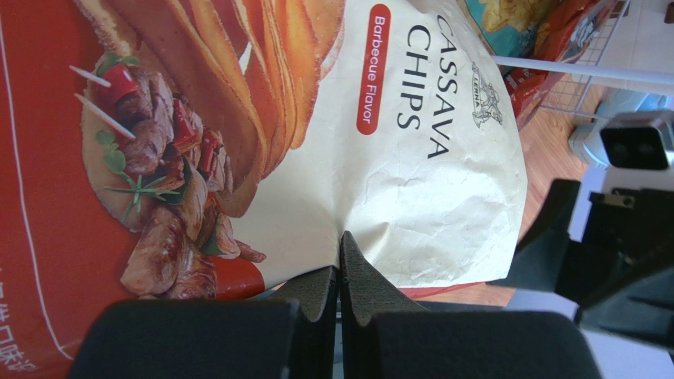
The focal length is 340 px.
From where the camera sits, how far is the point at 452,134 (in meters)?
0.145

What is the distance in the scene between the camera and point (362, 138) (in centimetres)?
12.6

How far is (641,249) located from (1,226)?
345 mm

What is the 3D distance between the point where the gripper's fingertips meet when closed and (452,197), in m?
0.052

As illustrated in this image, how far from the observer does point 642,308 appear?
20.8 centimetres

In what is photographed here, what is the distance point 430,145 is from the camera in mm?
141

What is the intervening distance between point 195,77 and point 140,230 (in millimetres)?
47

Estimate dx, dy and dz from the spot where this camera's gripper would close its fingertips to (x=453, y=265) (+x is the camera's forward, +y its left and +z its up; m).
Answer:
(0.009, -0.052, -0.015)

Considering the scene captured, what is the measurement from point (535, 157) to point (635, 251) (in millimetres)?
381

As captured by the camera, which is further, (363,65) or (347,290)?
(363,65)

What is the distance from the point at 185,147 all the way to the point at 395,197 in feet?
0.250

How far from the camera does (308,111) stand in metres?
0.116

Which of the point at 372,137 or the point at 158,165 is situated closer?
the point at 158,165

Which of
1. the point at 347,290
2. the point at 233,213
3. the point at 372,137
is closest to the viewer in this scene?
the point at 347,290

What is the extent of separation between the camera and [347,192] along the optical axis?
0.123 m

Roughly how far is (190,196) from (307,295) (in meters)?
0.049

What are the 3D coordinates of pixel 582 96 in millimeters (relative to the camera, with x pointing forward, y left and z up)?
(562, -400, 161)

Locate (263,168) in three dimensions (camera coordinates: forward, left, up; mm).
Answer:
(111, 25, 8)

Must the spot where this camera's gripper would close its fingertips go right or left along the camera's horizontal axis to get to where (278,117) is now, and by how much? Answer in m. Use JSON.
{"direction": "left", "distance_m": 0.020}

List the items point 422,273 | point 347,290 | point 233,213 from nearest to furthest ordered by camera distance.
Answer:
point 347,290 → point 233,213 → point 422,273

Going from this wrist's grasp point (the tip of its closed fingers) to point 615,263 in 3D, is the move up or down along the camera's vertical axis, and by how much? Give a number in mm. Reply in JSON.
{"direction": "down", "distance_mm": 35}

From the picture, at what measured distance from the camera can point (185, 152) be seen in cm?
10.1

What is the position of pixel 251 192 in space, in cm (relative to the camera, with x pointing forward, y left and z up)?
(11.0, 2.9, 0.0)

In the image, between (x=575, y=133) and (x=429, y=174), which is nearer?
(x=429, y=174)

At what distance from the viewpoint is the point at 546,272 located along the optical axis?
0.288 meters

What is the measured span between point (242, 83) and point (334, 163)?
0.040 metres

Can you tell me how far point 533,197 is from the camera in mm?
660
